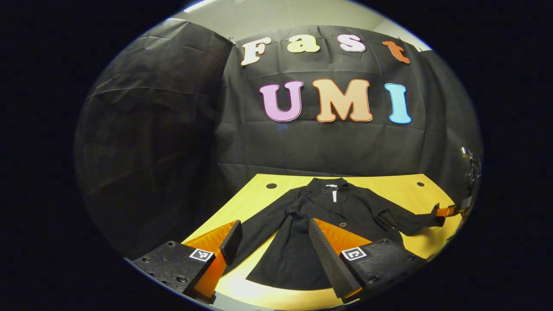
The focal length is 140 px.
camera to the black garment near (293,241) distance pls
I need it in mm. 294
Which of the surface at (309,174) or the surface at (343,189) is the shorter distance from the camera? surface at (343,189)
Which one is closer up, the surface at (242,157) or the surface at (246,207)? surface at (246,207)
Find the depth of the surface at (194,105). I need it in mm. 665
